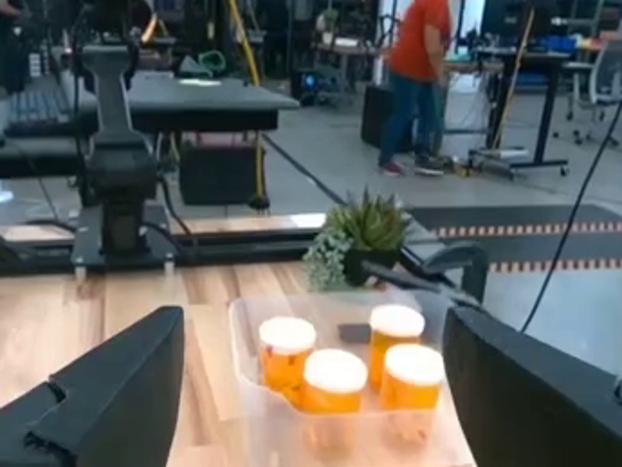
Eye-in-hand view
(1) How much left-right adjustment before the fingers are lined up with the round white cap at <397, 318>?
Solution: right by 9.8 centimeters
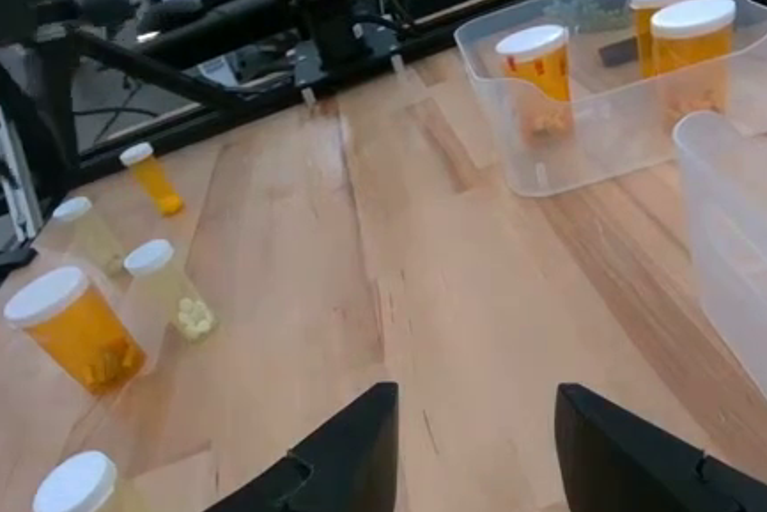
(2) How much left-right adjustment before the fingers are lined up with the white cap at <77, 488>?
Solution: left by 13.1 centimeters
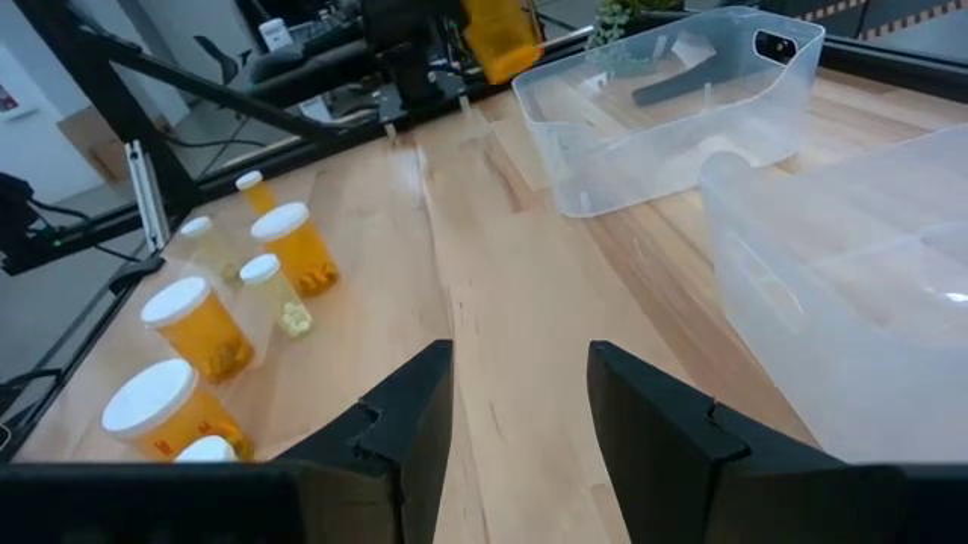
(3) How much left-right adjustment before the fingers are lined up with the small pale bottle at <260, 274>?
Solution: left by 15.8 centimeters
